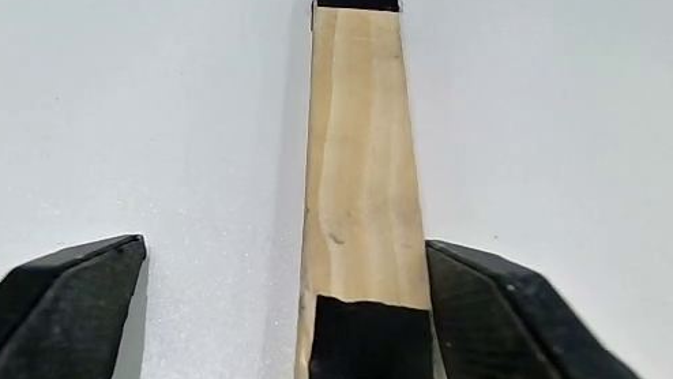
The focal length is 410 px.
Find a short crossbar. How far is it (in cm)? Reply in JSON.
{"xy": [363, 182], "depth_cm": 9.9}
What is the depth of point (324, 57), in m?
0.12
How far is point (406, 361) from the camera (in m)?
0.08
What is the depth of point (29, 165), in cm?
11.1
